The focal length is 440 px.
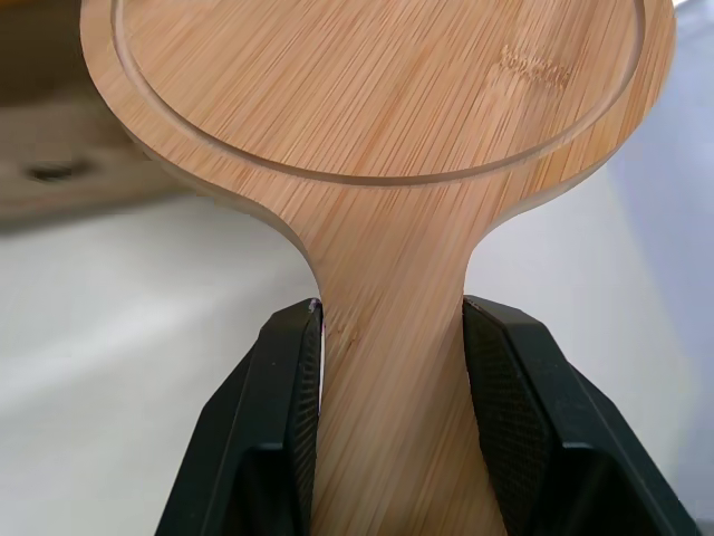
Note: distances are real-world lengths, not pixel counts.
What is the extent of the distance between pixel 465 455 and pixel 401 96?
9.1 centimetres

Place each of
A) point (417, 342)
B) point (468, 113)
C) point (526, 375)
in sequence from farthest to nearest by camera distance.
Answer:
point (468, 113)
point (417, 342)
point (526, 375)

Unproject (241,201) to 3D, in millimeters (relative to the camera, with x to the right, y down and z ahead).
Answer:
(-30, -17, 111)

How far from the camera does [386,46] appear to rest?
0.415 ft

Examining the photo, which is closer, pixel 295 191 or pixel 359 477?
pixel 359 477

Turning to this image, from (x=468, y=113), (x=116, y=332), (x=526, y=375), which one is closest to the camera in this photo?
(x=526, y=375)

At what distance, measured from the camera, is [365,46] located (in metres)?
0.126

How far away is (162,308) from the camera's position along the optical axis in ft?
0.623

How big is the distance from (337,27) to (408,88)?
31 millimetres

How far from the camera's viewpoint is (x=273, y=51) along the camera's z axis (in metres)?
0.124

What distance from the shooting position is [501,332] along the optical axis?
0.242 ft

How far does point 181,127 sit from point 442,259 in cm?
7.6

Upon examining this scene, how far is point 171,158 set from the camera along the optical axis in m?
0.111

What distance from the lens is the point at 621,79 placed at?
124mm

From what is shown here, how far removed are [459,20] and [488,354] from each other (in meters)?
0.105

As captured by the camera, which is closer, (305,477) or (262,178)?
(305,477)

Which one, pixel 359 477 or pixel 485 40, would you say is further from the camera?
pixel 485 40

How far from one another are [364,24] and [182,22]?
55 mm

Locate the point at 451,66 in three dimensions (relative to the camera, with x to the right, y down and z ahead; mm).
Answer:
(26, -58, 124)

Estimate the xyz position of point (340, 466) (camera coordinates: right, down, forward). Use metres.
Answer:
(-0.003, 0.037, 0.082)

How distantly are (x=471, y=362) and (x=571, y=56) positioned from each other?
0.098 metres

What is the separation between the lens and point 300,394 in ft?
0.219

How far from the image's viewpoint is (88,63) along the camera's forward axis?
0.121 meters
